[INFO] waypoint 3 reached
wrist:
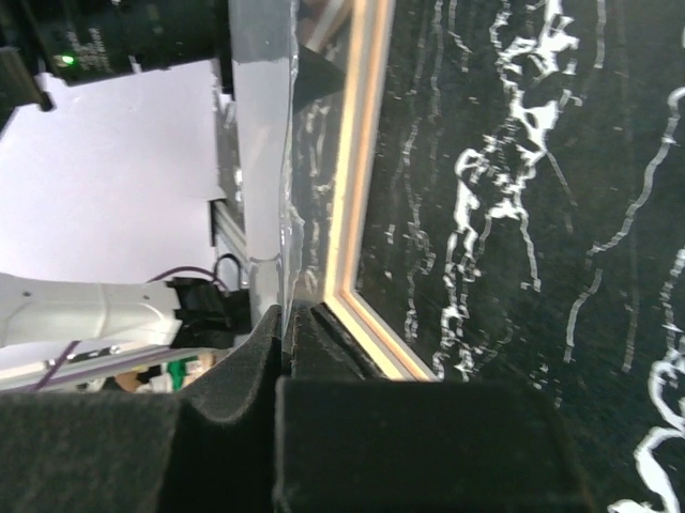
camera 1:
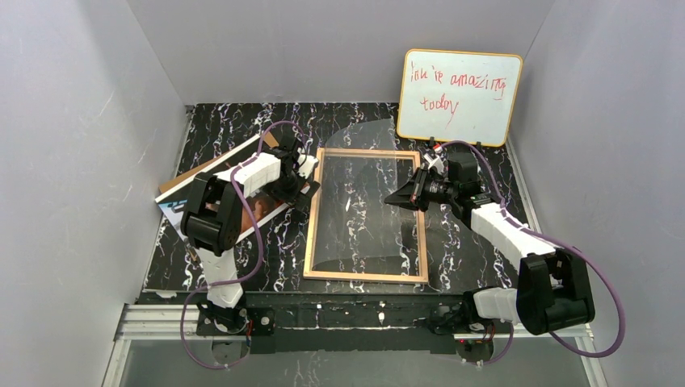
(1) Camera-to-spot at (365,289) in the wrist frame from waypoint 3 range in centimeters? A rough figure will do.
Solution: 41 centimetres
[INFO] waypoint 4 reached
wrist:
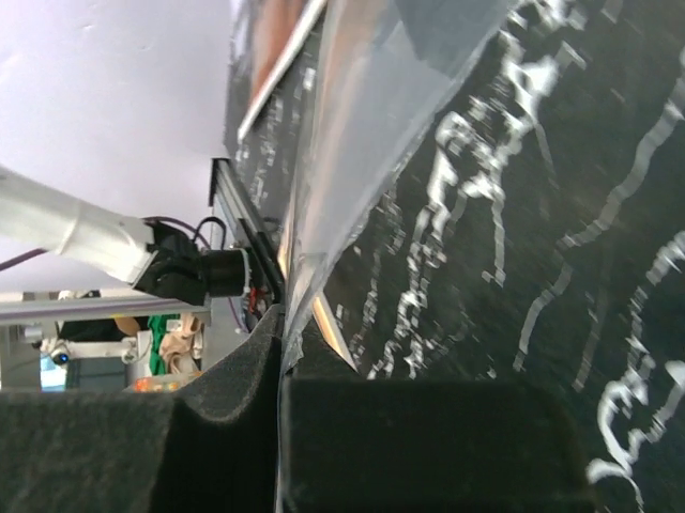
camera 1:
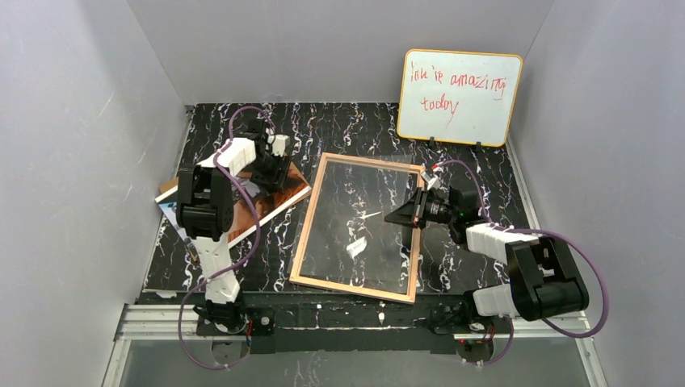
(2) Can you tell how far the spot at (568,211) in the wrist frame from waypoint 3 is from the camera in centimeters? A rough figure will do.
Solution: 23 centimetres
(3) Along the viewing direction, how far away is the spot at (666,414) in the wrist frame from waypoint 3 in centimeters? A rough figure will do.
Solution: 21 centimetres
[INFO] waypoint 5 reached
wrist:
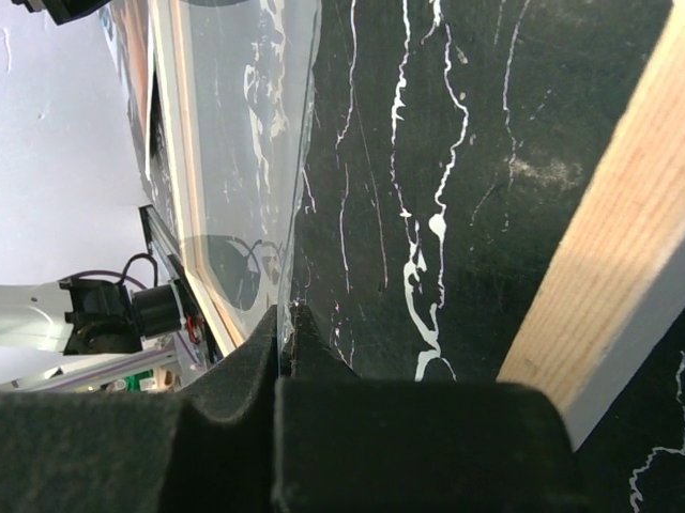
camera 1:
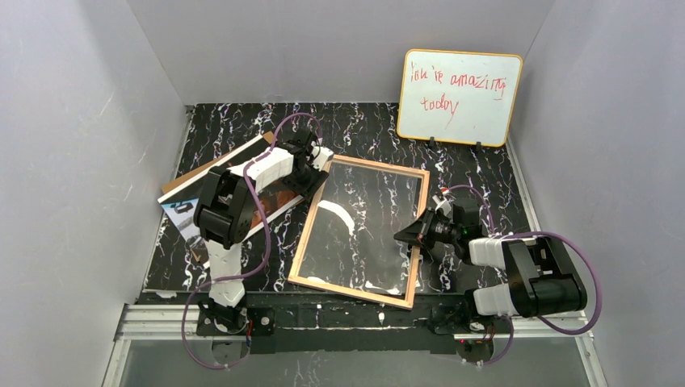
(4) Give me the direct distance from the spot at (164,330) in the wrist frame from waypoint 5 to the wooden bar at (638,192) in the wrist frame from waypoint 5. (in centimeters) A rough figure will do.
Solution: 57 centimetres
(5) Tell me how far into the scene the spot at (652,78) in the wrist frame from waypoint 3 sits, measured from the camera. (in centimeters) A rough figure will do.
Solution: 19 centimetres
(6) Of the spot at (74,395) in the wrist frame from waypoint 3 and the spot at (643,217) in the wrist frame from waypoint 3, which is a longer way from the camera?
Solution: the spot at (643,217) in the wrist frame from waypoint 3
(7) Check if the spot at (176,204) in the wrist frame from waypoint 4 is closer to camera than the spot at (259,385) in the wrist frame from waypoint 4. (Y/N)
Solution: N
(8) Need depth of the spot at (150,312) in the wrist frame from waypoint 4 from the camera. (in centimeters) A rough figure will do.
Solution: 87 centimetres
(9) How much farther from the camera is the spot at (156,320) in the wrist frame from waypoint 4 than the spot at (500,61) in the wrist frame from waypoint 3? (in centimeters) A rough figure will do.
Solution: 80 centimetres
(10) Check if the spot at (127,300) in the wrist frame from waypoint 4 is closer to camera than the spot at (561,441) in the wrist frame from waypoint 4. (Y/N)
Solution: N
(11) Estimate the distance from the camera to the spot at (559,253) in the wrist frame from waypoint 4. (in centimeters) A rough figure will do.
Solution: 19 centimetres
